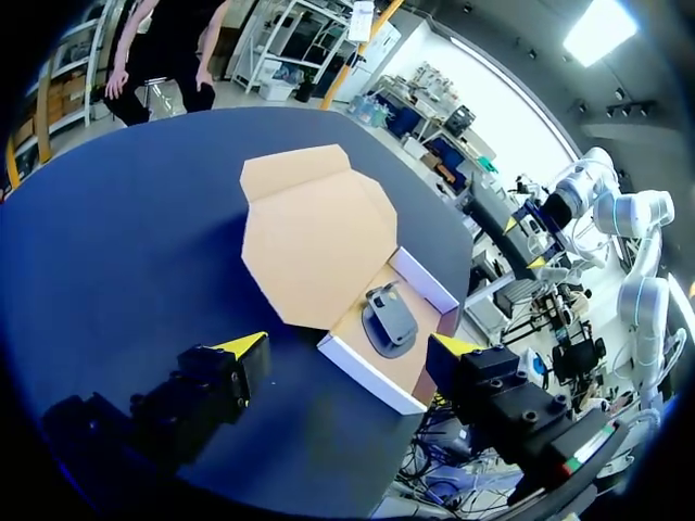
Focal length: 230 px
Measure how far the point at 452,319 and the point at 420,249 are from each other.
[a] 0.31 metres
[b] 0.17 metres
b
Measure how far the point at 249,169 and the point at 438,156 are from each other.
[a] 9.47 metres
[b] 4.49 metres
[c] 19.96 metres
b
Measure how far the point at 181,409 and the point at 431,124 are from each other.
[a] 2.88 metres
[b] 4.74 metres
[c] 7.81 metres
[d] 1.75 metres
b
